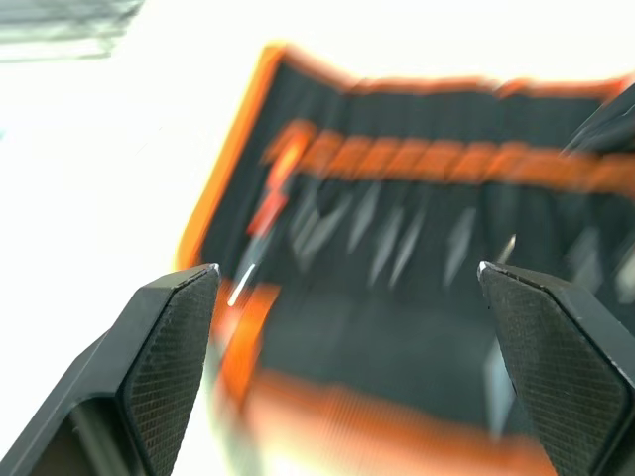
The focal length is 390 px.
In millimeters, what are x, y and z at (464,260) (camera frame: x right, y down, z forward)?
(63, 10, 166)

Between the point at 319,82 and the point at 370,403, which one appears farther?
the point at 319,82

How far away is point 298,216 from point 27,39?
0.306 meters

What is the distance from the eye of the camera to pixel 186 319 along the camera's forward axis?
7.8cm

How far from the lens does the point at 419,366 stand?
0.474 feet

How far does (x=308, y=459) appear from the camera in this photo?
13.8cm

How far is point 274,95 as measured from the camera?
0.234m

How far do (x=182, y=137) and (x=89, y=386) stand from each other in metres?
0.203

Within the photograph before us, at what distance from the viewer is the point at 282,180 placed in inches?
7.81

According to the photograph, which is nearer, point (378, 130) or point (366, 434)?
point (366, 434)

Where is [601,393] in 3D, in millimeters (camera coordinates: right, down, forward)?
(45, 25, 61)

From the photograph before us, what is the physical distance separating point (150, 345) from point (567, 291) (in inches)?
3.02

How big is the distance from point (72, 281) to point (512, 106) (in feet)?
0.802

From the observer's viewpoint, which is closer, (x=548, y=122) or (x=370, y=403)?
(x=370, y=403)

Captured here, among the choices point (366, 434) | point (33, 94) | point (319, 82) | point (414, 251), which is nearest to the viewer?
point (366, 434)

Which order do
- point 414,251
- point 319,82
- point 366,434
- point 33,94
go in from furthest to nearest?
1. point 33,94
2. point 319,82
3. point 414,251
4. point 366,434

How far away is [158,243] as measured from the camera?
19.7cm

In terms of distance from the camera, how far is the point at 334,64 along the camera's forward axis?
246 millimetres

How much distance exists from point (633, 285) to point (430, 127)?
0.114 metres

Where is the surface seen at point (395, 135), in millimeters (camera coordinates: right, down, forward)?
(41, -53, 204)

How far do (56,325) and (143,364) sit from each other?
0.159 metres

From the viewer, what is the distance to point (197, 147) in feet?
0.749

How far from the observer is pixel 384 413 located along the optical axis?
5.45 inches
